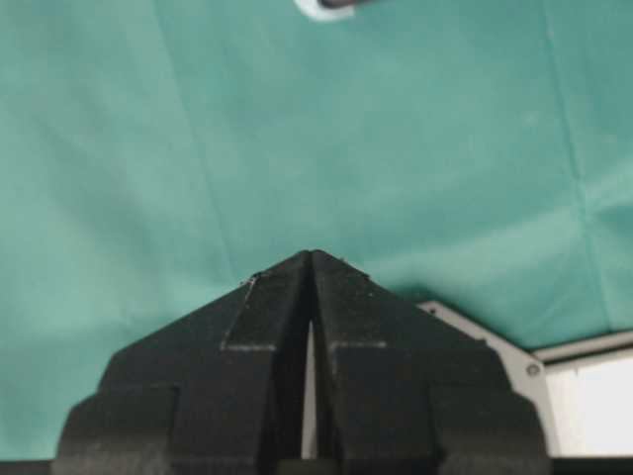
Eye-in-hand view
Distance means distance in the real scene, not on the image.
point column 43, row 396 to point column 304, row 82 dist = 30.2 centimeters
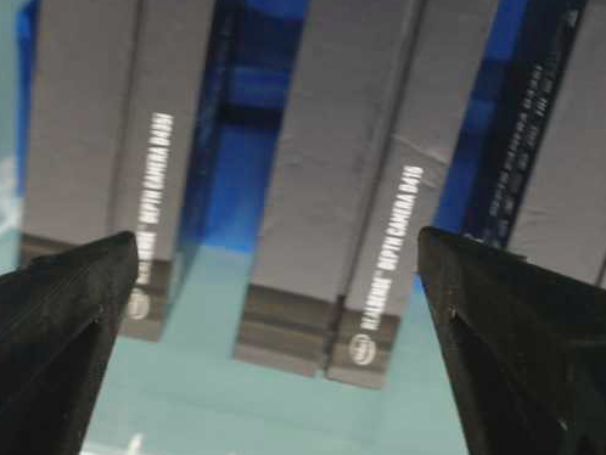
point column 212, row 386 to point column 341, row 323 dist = 12.4 centimeters
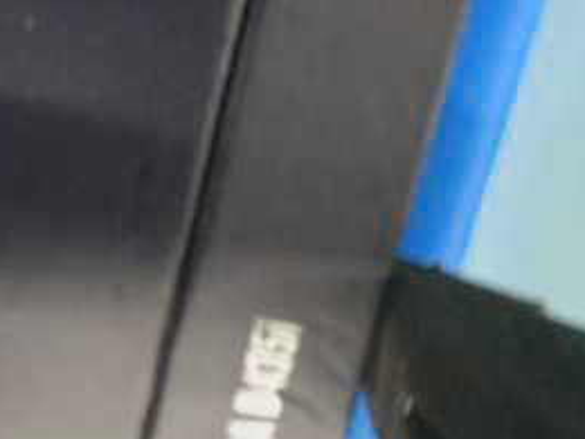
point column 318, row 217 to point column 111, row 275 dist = 2.2 centimeters
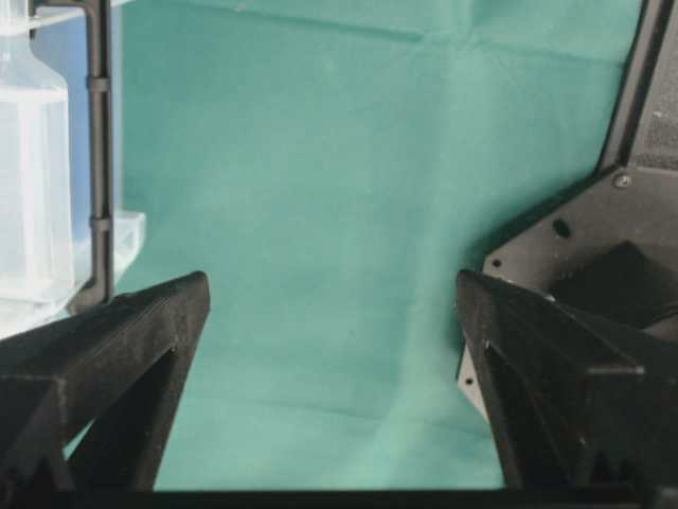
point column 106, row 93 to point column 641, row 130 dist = 27.0 centimeters
